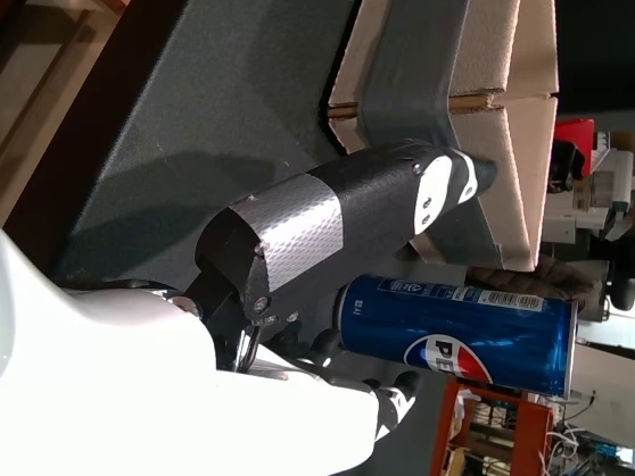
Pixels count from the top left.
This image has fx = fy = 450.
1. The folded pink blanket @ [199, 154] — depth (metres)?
I don't see any folded pink blanket in this image.
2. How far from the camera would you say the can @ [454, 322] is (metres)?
0.239 m
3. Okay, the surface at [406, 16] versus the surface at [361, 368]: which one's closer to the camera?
The surface at [406, 16]
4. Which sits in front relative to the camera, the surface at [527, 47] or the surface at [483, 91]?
The surface at [483, 91]
